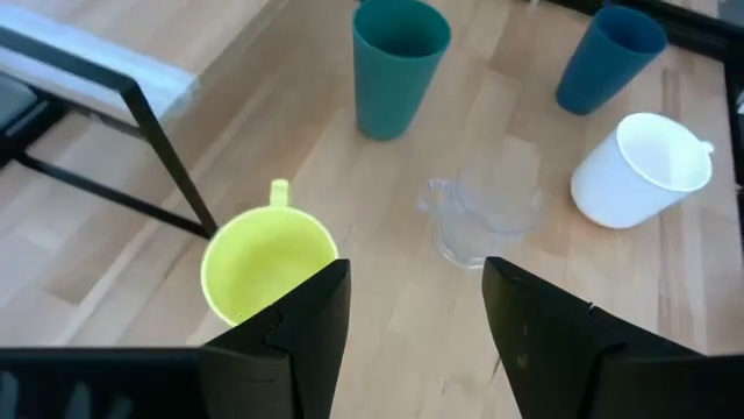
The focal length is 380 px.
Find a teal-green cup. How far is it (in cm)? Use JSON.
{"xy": [401, 29], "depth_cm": 36.0}
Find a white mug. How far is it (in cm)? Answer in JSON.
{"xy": [644, 143], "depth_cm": 37.0}
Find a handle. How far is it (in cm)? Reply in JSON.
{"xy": [435, 196], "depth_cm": 38.7}
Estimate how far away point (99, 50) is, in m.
0.232
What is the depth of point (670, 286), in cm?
37.1
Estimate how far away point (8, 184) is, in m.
0.335
